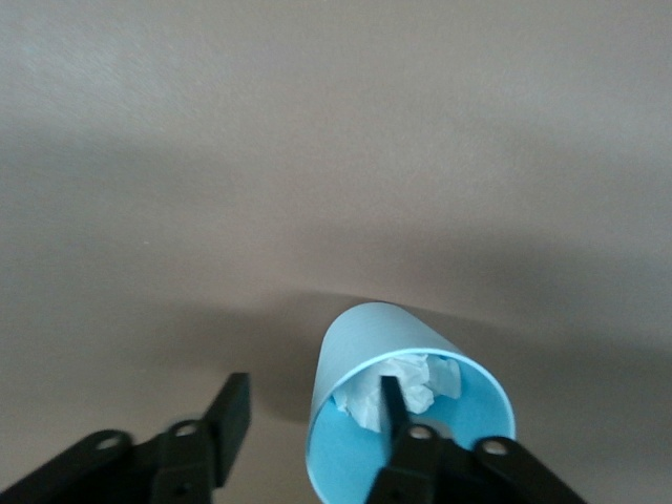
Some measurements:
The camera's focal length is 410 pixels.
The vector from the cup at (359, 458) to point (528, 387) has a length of 0.118 m.
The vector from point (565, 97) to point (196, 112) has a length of 0.181 m.
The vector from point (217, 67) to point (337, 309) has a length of 0.131 m.
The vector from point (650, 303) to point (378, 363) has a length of 0.163 m.
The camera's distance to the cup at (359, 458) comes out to 0.175 m.
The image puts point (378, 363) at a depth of 0.197 m.
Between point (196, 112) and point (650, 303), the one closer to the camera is point (196, 112).
